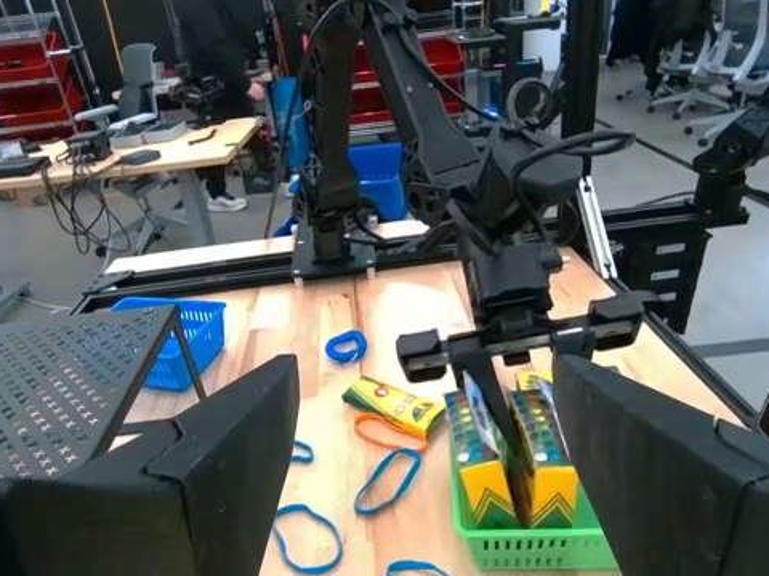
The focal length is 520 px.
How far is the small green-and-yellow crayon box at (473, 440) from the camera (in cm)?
35.7
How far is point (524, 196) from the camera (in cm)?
37.6
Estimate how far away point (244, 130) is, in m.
2.118
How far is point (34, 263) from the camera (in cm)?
295.2
